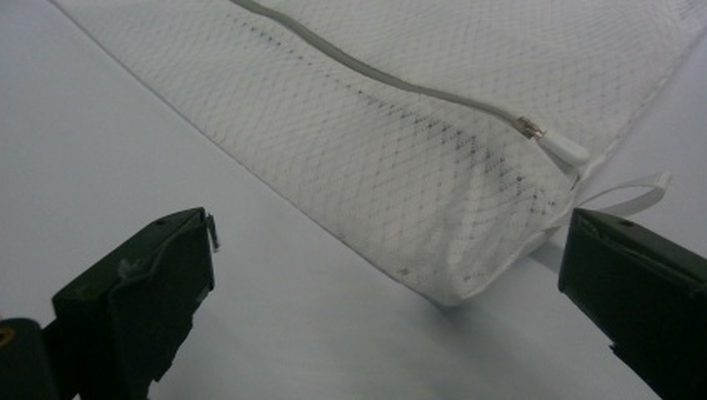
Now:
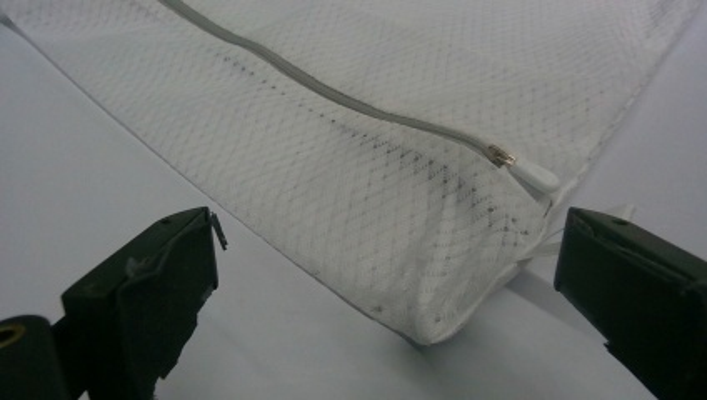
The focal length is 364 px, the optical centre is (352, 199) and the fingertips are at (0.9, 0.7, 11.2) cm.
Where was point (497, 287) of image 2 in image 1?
[525, 252]
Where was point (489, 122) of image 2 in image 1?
[517, 97]
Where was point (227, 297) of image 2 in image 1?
[252, 257]
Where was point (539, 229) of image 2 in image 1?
[566, 201]
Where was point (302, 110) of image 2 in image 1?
[329, 80]
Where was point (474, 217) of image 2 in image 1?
[502, 185]
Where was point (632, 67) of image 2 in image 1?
[666, 47]
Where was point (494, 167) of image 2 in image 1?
[523, 138]
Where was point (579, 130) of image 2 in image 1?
[609, 108]
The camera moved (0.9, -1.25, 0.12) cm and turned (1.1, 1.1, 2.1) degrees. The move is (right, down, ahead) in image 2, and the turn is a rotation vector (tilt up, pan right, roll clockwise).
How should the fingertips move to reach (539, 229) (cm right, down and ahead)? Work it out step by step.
Same point in image 1: (566, 201)
Lens distortion: small
Corrected for the turn = (566, 201) rotated by (-1.1, -1.1, -2.1) degrees = (557, 200)
Shift in y = 200 − 229 = -29 px
Pixels from centre = 200 − 199 = 1 px
Depth = (focal length × move down − pixels from centre × move ahead) / shift = (364 × (-1.25) − 1 × 0.12) / (-29) = (-455 − 0.12) / (-29) = -455.12 / (-29) = 15.7 cm
Right of the camera = (x − centre x) × depth / focal length = (539 − 352) × 15.7 / 364 = 8.1 cm
Down from the camera = (y − centre y) × depth / focal length = (229 − 199) × 15.7 / 364 = 1.3 cm
Offset = (right, down, depth) − fingertips = (8.1, 1.3, 15.7) − (0.9, 0.7, 11.2) = (7.2, 0.6, 4.5) cm
Between the fingers? no
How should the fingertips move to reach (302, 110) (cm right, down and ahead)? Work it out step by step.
Same point in image 1: (329, 80)
Lens distortion: small
Corrected for the turn = (329, 80) rotated by (-1.1, -1.1, -2.1) degrees = (318, 89)
Shift in y = 89 − 110 = -21 px
Pixels from centre = 89 − 199 = -110 px
Depth = (focal length × move down − pixels from centre × move ahead) / shift = (364 × (-1.25) − (-110) × 0.12) / (-21) = (-455 − (-13.2)) / (-21) = -441.8 / (-21) = 21.0 cm
Right of the camera = (x − centre x) × depth / focal length = (302 − 352) × 21.0 / 364 = -2.9 cm
Down from the camera = (y − centre y) × depth / focal length = (110 − 199) × 21.0 / 364 = -5.1 cm
Offset = (right, down, depth) − fingertips = (-2.9, -5.1, 21.0) − (0.9, 0.7, 11.2) = (-3.8, -5.8, 9.8) cm
Between the fingers? no
